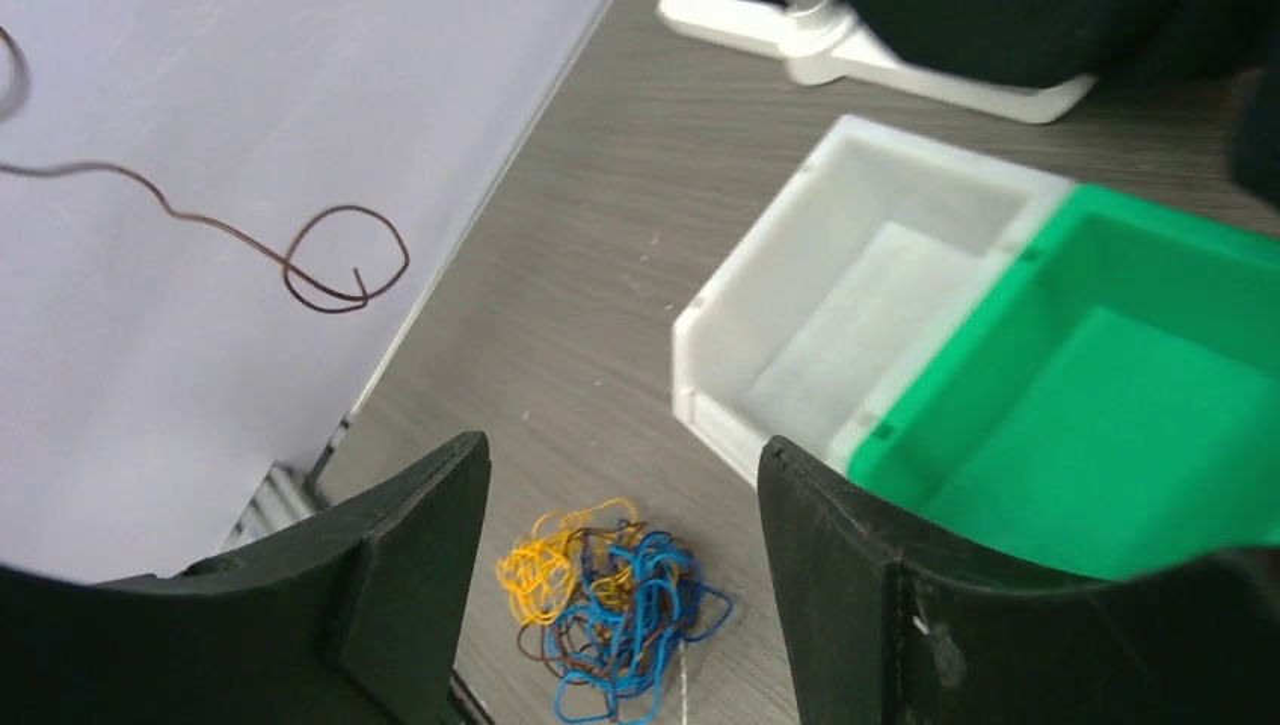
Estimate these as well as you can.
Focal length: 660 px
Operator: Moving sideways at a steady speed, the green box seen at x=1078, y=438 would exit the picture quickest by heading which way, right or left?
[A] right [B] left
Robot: A
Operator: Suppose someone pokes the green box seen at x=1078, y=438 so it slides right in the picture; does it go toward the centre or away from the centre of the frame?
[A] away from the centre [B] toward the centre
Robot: A
